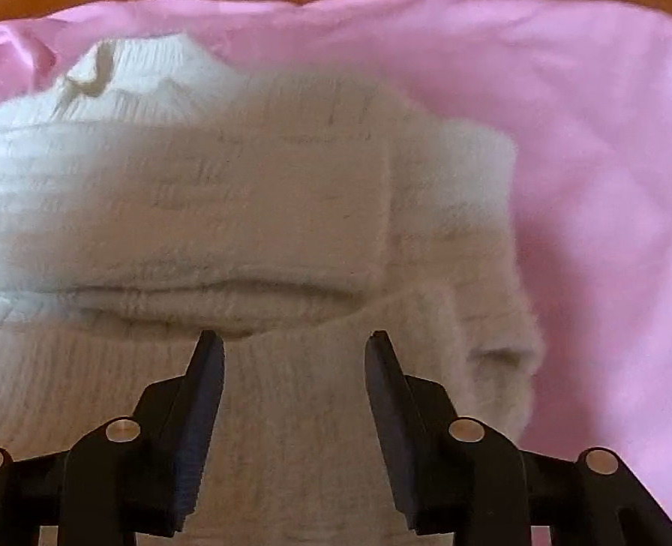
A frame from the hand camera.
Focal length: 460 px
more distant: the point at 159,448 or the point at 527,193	the point at 527,193
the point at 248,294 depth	196 millimetres
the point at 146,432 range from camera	78 millimetres
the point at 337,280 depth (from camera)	193 millimetres
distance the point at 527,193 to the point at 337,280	134 millimetres
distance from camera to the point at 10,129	256 millimetres
